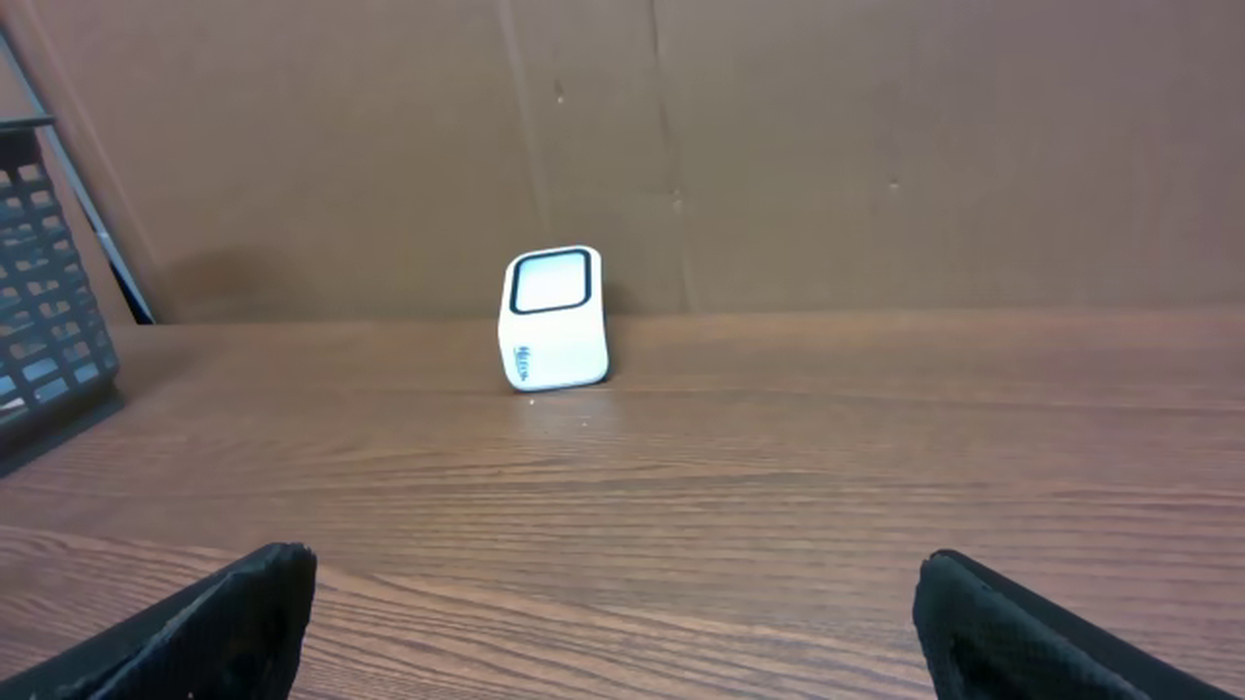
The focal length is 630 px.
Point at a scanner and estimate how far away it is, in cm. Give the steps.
Position in the image: (555, 315)
Endpoints: (499, 323), (603, 314)
Size in pixels = sqrt((603 - 499)^2 + (323 - 314)^2) = 104 px
True size ≈ 8.9 cm
Depth = focal length * true size / size in pixels = 630 * 8.9 / 104 = 53.9 cm
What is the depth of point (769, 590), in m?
0.317
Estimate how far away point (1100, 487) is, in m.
0.344
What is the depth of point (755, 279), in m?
0.613
